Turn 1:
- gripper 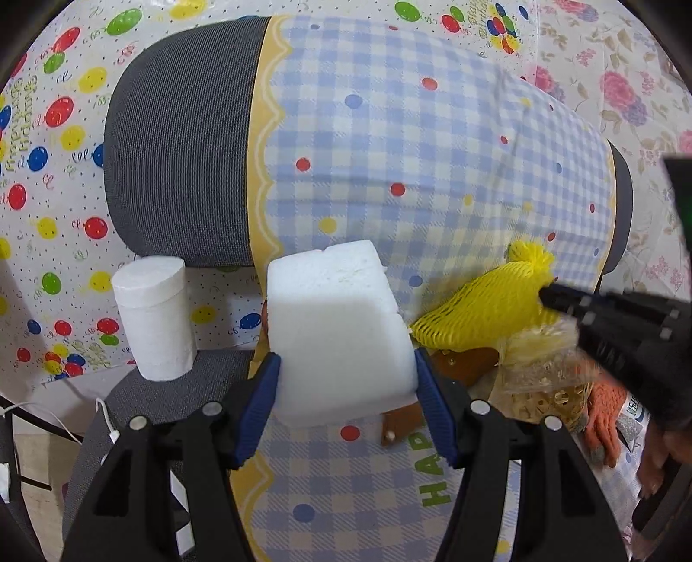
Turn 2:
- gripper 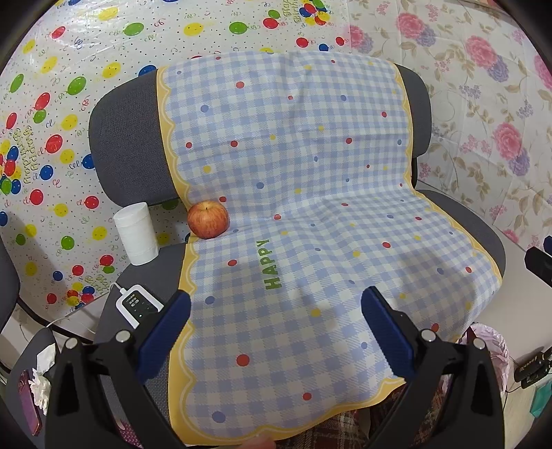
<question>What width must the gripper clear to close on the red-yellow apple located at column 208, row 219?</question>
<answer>Roughly 80 mm</answer>
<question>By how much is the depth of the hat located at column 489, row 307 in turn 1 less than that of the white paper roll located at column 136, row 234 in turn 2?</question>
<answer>102 mm</answer>
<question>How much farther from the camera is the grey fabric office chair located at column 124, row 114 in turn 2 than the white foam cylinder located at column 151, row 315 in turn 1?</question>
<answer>104 mm</answer>
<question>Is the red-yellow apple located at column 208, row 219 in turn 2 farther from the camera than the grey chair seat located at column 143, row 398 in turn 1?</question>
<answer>Yes</answer>
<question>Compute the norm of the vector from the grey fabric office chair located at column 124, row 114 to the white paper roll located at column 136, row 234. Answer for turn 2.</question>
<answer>Roughly 236 mm</answer>
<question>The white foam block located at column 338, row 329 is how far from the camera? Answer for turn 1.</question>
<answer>Roughly 125 mm</answer>
